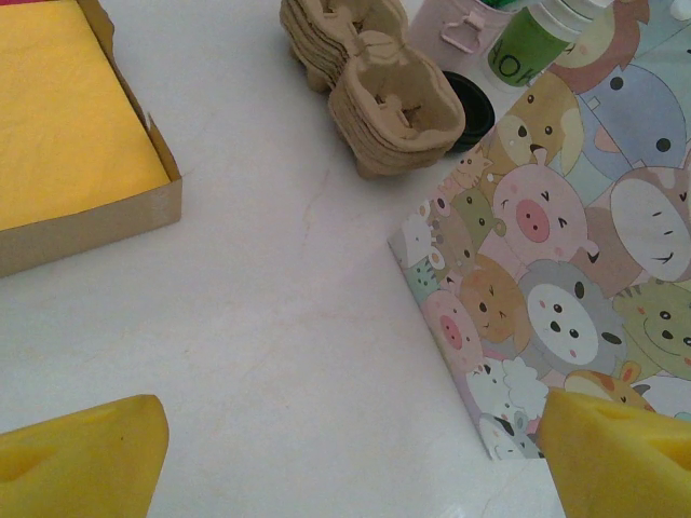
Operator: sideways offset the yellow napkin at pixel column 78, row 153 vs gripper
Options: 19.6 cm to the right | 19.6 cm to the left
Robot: 19.6 cm to the left
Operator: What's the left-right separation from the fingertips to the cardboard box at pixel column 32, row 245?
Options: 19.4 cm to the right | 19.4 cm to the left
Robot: 19.4 cm to the left
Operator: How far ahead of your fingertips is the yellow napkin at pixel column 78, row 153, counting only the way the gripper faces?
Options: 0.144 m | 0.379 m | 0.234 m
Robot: 0.234 m
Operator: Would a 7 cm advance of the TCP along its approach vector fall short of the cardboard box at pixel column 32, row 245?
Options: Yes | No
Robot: Yes
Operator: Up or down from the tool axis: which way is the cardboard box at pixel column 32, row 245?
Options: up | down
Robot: down
